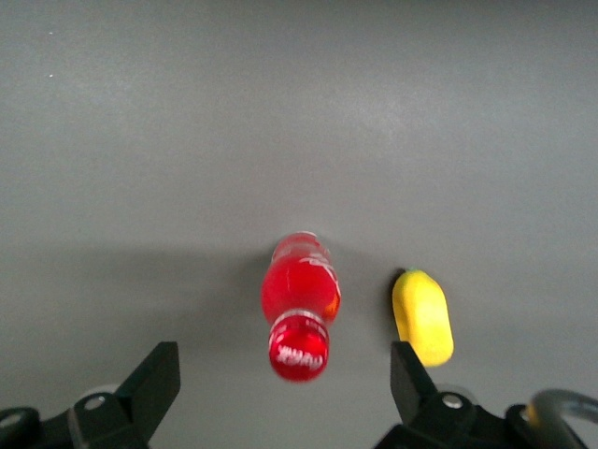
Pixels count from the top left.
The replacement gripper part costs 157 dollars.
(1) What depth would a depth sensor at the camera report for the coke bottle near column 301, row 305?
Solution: around 184 mm
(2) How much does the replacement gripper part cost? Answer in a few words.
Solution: 157 dollars
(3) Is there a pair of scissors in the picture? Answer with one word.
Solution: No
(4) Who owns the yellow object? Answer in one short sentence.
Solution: I can't tell from the photo who owns it.
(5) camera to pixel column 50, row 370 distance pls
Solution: around 354 mm
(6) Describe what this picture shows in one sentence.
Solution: A red bottle with white lettering and a rounded yellow object rest on a plain grey surface, with two black gripper fingers at the bottom of the view.
